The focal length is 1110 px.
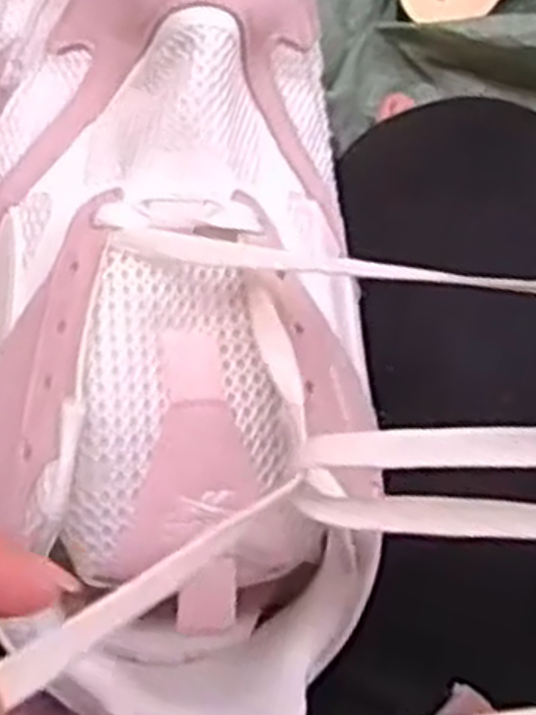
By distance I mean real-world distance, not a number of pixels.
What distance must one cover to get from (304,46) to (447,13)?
0.477 meters

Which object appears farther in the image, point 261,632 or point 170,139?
point 261,632

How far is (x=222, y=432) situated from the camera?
0.312 m

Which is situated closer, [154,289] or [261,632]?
[154,289]

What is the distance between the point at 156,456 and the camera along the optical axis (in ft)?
1.016

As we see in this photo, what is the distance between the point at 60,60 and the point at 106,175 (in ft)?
0.166

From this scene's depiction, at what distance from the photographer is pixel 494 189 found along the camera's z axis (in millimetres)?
375

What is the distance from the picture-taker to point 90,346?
307 millimetres

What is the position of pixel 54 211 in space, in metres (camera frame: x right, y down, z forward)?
(-0.064, -0.044, 0.328)

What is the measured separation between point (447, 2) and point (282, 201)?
1.693 ft

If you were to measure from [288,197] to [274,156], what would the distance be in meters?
0.014

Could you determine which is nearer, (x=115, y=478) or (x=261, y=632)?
(x=115, y=478)

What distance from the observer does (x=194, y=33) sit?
0.318m

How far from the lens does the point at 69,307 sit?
0.308 meters

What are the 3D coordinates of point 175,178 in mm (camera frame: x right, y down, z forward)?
(-27, -53, 323)

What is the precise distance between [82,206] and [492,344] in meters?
0.154

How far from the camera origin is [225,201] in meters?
0.323

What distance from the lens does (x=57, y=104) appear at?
0.348 metres

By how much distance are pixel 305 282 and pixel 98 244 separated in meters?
0.062

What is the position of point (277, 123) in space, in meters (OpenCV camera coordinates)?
(0.003, -0.074, 0.347)

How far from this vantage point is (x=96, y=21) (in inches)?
13.61
